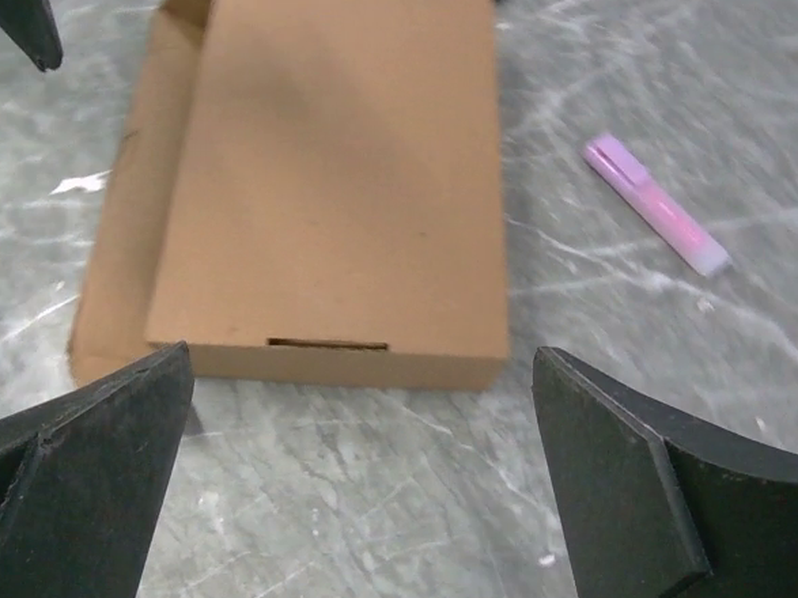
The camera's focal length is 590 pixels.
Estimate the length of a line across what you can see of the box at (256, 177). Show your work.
True span ≈ 23.9 cm
Edge pixels: (111, 174), (499, 183)
Apparent span = √((499 − 111)² + (183 − 174)²) = 388 px
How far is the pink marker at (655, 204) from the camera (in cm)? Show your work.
True span ≈ 11.8 cm
Edge pixels: (592, 140), (719, 270)
Apparent span = √((719 − 592)² + (270 − 140)²) = 182 px
Distance from the camera = focal length × true span ÷ apparent span = 590 × 11.8 ÷ 182 = 38.3 cm
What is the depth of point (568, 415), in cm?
12.0
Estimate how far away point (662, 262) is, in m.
0.385
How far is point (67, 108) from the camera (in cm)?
41.8
